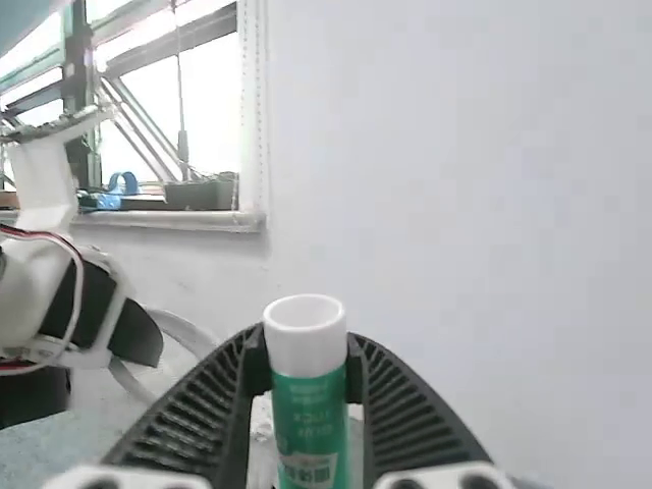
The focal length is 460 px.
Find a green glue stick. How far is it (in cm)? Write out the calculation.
Pixel: (303, 387)
Edge pixels: (272, 391), (345, 390)
Size in the image = sqrt((345 - 272)**2 + (391 - 390)**2) = 73 px
Physical size ~ 1.9 cm
Depth = focal length * physical size / size in the image = 460 * 1.9 / 73 = 12.0 cm
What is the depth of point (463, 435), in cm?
8.5
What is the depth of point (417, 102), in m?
0.590
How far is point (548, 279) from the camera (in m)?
0.514
